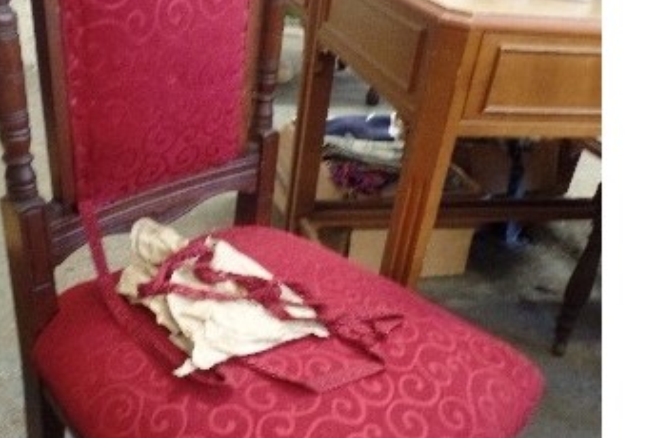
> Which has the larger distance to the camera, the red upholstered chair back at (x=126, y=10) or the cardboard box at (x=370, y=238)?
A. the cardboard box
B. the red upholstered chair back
A
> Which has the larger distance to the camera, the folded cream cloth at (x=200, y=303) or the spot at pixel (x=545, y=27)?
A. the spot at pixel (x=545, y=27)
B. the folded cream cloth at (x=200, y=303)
A
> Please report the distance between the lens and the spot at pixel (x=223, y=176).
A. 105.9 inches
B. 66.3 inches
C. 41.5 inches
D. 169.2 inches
C
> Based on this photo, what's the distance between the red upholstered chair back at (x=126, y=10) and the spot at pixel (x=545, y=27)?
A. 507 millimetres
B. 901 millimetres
A
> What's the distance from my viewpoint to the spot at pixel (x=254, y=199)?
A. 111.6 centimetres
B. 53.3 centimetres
A
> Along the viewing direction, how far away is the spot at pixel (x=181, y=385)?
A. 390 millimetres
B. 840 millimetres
B
